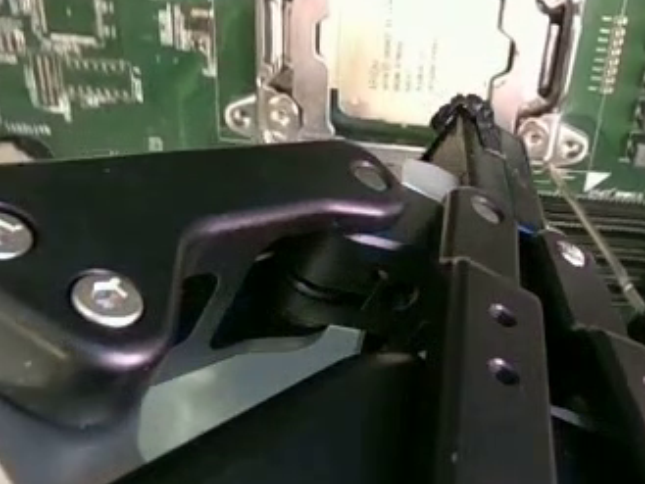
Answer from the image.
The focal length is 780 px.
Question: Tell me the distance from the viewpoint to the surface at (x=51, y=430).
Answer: 7.6 cm.

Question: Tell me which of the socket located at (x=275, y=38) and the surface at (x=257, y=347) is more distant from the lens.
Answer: The socket located at (x=275, y=38).

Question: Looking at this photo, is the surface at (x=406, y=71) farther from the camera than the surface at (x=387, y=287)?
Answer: Yep.

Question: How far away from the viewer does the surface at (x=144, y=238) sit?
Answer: 8.6 cm.

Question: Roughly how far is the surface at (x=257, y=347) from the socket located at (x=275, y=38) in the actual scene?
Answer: 11.3 cm.

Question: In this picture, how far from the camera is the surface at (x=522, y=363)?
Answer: 8.7 cm.

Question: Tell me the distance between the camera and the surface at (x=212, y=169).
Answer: 10.1 cm.

